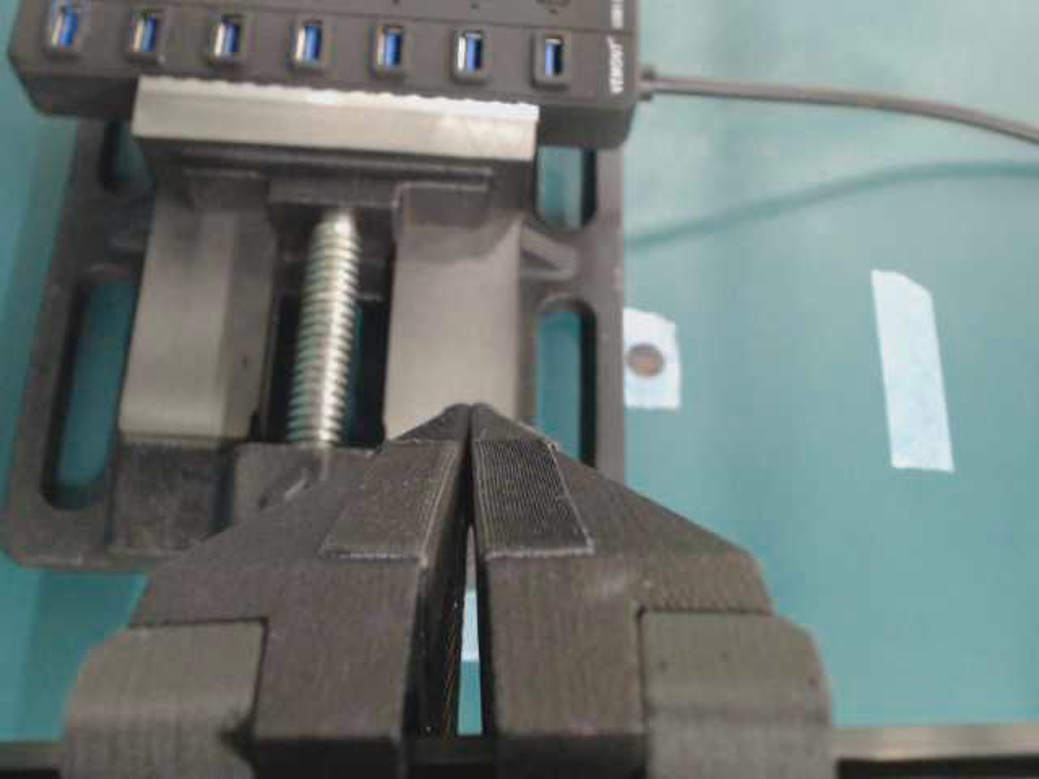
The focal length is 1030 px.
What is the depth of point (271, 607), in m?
0.09
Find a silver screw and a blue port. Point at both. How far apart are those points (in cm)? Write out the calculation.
Silver screw: pixel (322, 341), depth ≈ 24.5 cm
Blue port: pixel (471, 41), depth ≈ 26.1 cm
Gap across the image ≈ 8.4 cm
Depth gap = 26.1 - 24.5 = 1.6 cm
Straight-line distance = sqrt(gap across the image^2 + depth gap^2) = sqrt(8.4^2 + 1.6^2) = 8.6 cm
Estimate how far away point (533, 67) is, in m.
0.26
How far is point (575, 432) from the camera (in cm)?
28.4
